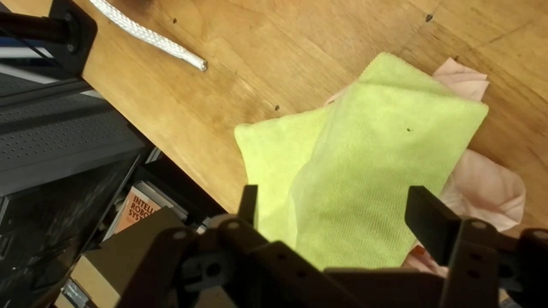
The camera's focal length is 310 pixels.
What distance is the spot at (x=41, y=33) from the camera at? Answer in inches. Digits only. 15.7
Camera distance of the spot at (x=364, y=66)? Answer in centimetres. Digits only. 30.6
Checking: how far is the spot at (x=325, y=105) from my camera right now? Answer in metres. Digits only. 0.329
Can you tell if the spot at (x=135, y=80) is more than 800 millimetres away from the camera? No
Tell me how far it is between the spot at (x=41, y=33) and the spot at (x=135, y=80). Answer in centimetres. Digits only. 12.4
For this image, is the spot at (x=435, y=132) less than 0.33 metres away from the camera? Yes
